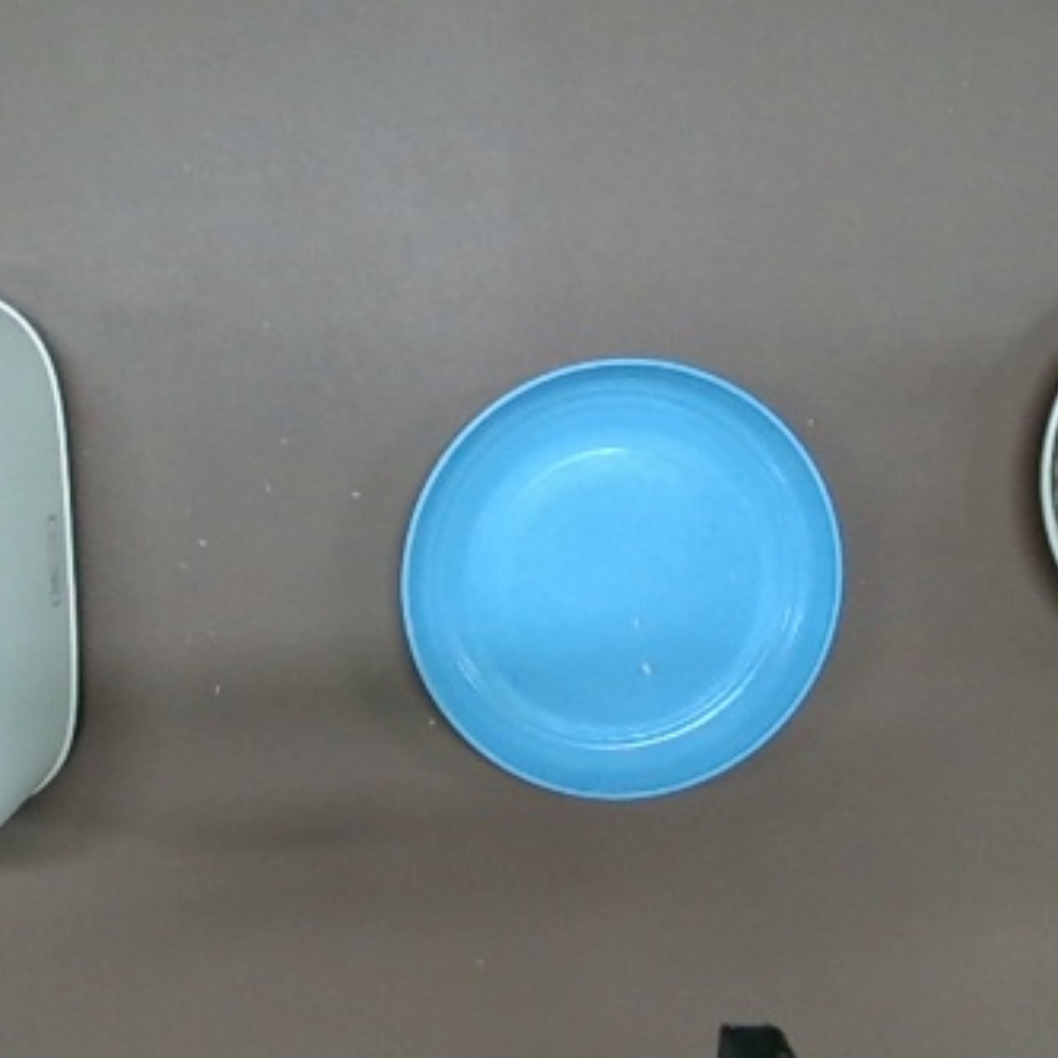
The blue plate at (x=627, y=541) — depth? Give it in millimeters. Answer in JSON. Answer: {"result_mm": 565}
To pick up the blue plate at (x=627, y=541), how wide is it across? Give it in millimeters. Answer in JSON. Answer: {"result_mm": 198}
